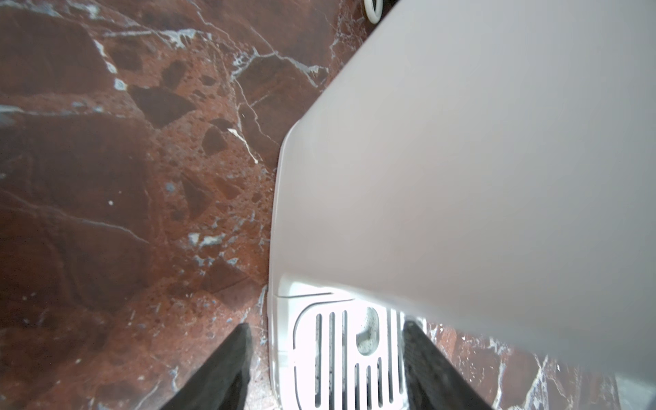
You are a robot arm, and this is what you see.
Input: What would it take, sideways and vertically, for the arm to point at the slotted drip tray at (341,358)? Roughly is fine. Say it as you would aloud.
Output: Right: one centimetre, then down: seven centimetres.
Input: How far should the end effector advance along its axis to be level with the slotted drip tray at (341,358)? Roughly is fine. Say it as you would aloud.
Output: Three centimetres.
